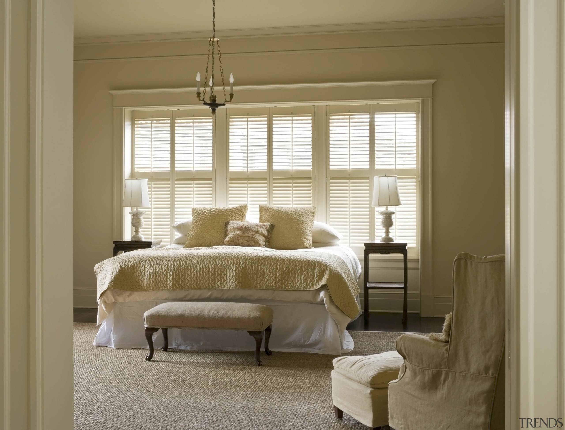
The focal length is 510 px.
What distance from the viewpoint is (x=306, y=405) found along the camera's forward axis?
2.83 m

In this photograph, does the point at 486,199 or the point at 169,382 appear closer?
the point at 169,382

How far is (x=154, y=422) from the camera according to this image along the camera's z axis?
2596mm

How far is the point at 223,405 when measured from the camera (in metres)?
2.83

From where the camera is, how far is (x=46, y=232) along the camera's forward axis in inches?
48.3

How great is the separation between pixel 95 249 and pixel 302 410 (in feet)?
13.0

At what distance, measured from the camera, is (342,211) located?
5.62 metres

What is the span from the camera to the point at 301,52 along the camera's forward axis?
5.60 m

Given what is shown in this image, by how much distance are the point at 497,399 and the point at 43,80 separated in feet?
5.96

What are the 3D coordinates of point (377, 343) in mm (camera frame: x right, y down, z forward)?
(776, 1058, 4156)

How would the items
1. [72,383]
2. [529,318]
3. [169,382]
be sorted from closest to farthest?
[529,318] < [72,383] < [169,382]

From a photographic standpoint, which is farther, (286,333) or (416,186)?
(416,186)

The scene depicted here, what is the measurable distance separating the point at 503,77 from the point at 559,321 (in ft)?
15.8

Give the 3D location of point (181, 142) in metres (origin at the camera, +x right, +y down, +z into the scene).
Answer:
(-1.19, -0.85, 5.95)

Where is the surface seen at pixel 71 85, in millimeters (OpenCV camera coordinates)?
(-548, -335, 1315)

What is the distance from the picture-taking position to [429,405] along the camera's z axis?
6.68 ft

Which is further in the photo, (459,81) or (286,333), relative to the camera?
(459,81)

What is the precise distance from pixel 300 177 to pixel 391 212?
43.7 inches

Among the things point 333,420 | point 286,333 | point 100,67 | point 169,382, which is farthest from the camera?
point 100,67

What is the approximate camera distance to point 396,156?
5.54 meters

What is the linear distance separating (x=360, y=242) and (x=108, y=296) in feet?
9.07

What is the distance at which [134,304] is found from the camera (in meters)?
4.08

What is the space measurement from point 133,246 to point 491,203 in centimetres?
382
